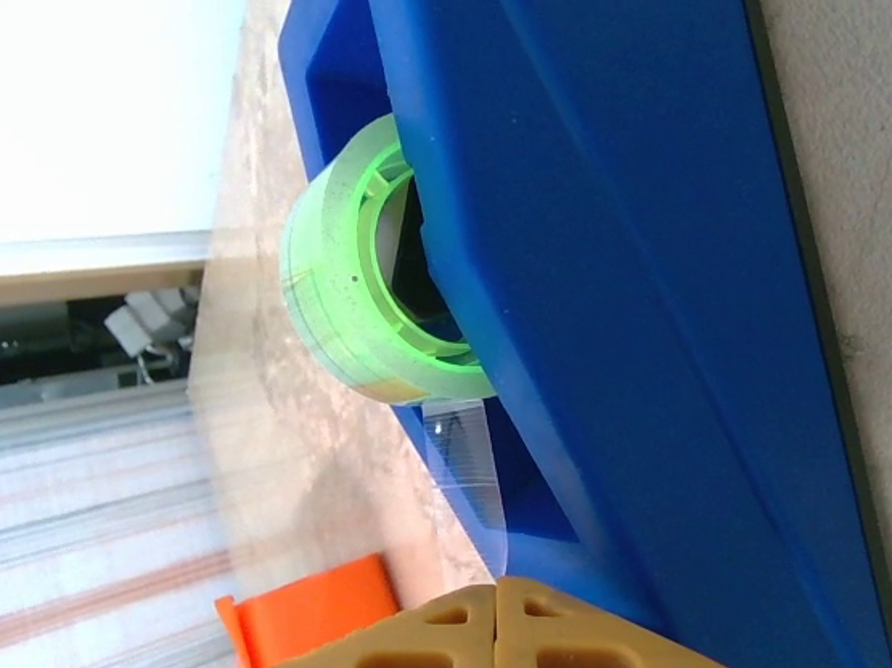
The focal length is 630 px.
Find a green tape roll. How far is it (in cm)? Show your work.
Position in the image: (347, 313)
Edge pixels: (324, 170), (409, 401)
Apparent size = √((409 − 324)² + (401 − 170)²) = 246 px
Actual size ≈ 3.5 cm
Depth = focal length × actual size / apparent size = 630 × 3.5 / 246 = 9.0 cm
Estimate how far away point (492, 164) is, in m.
0.077
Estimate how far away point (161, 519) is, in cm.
83.8
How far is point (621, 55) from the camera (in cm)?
8.7
